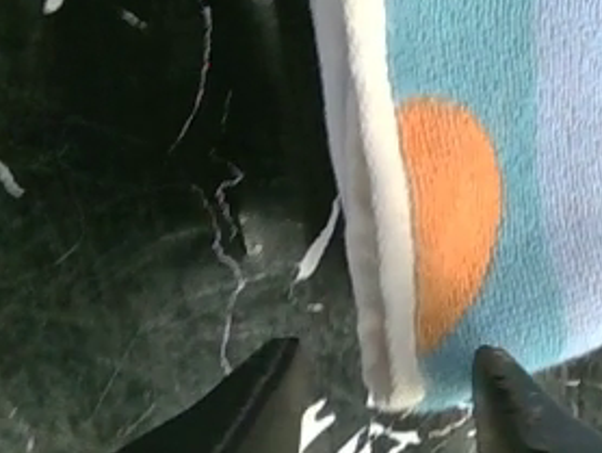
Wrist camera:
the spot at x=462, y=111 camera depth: 14.0 cm
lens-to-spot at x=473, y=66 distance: 13.7 cm
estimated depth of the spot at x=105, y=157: 15.1 cm
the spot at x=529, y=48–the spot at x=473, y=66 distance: 1.1 cm
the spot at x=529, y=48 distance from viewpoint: 13.9 cm
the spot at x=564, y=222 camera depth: 15.4 cm
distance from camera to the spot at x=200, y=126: 15.3 cm
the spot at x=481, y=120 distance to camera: 14.2 cm
